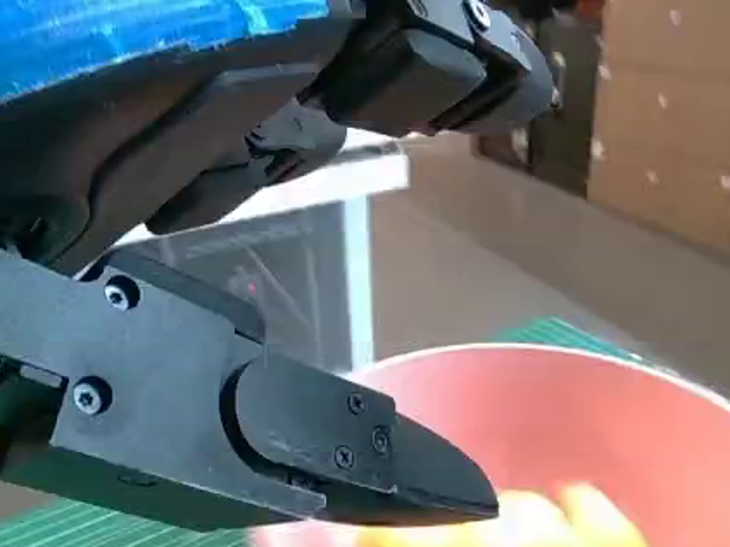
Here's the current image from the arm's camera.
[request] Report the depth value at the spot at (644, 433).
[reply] 1.0ft
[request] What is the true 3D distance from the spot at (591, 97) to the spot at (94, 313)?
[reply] 9.4ft
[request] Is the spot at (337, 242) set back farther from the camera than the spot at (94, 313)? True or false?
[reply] true
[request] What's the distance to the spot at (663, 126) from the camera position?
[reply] 8.0ft
